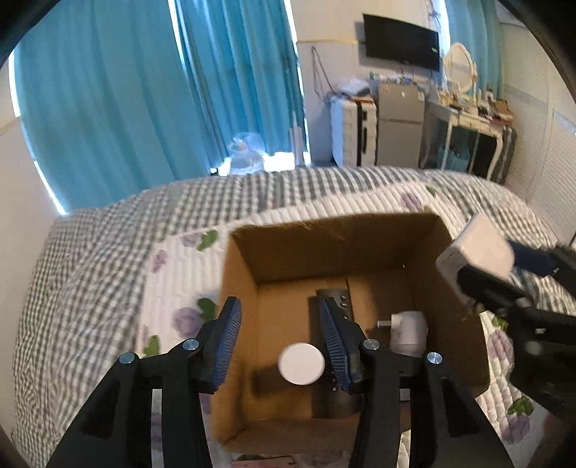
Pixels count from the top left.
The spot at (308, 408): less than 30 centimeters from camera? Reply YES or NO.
YES
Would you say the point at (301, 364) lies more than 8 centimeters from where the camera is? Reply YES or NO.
YES
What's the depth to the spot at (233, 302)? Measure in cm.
10.8 centimeters
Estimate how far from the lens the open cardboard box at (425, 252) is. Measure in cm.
21.8 centimeters
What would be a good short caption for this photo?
Robot gripper working over a bed
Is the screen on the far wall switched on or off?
It looks off
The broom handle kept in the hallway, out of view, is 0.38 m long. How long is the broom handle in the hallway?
The broom handle in the hallway is 0.38 m long.
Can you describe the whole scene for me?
Black gripper fingers reach in over a bed with checked and floral fabric, where a brown container holds a few dark and white items. One gripper on the right is holding a pale object. Behind the bed are blue curtains, a wall-mounted screen, some cabinets and a small table with a mirror.
